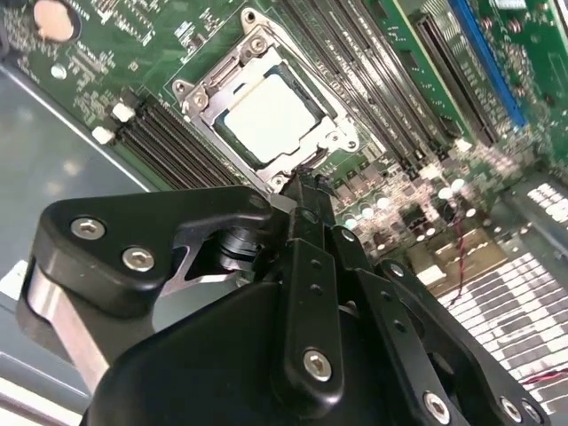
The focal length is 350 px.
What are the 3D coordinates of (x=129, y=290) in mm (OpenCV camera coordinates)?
(-28, 15, 65)

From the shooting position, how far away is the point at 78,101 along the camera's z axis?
210 millimetres

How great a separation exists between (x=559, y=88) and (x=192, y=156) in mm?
192

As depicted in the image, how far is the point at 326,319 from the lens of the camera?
0.07 meters

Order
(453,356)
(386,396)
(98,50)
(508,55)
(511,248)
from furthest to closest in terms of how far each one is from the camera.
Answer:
1. (511,248)
2. (98,50)
3. (508,55)
4. (453,356)
5. (386,396)

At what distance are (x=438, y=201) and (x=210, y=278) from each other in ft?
0.64

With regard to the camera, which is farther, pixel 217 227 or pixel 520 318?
pixel 520 318

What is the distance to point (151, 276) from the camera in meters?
0.07

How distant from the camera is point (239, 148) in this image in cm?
22.2

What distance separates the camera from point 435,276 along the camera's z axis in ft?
0.80

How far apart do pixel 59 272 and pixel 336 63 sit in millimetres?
175

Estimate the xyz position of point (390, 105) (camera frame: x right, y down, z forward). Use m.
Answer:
(0.063, -0.063, 0.207)

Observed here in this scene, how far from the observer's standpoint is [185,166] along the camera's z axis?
23.1 cm

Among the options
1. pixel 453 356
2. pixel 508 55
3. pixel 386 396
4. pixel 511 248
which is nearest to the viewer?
pixel 386 396

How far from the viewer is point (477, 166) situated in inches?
9.07

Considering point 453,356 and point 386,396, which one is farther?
point 453,356

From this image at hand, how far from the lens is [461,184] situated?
228mm

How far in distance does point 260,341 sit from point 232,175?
174 millimetres

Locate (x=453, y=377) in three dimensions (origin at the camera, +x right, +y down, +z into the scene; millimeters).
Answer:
(44, 43, 89)

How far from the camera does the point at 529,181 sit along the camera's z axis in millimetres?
230

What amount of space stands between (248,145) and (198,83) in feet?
0.15

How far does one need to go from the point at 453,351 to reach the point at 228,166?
0.17 m

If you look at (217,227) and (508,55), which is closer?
(217,227)
